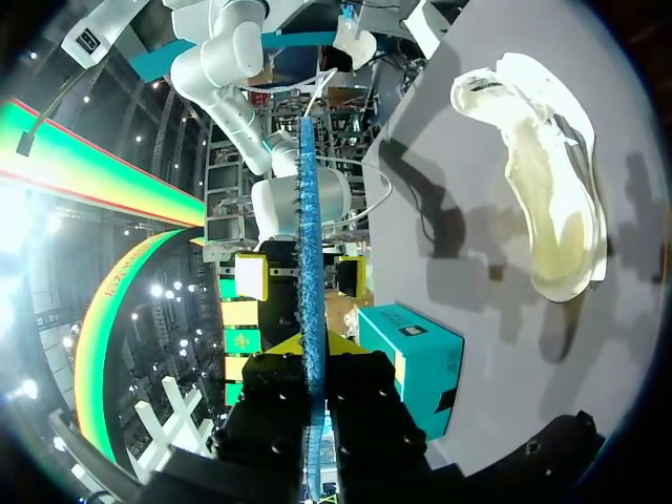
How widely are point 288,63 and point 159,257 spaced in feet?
17.535

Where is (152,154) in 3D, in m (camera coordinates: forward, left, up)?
(3.902, 4.434, 2.434)

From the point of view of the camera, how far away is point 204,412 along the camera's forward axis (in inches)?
186.74

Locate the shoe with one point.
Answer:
[546,189]

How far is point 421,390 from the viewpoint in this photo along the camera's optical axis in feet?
1.146

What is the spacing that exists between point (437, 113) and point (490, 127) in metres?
0.166

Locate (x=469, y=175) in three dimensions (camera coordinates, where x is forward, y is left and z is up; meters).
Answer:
(0.325, -0.255, 0.136)

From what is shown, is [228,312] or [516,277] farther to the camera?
[228,312]

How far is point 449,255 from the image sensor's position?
1.375 feet

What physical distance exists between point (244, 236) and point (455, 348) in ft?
7.610

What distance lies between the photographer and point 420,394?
34.9 centimetres

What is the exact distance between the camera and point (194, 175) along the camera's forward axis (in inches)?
212.33

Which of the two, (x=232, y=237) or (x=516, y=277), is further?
(x=232, y=237)

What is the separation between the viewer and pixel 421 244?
0.540 m

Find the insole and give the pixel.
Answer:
(310, 242)

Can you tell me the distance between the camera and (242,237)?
91.00 inches

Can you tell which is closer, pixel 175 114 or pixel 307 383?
pixel 307 383

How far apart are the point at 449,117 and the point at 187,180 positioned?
6.722 m

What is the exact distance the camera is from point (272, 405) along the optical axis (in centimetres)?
6.4
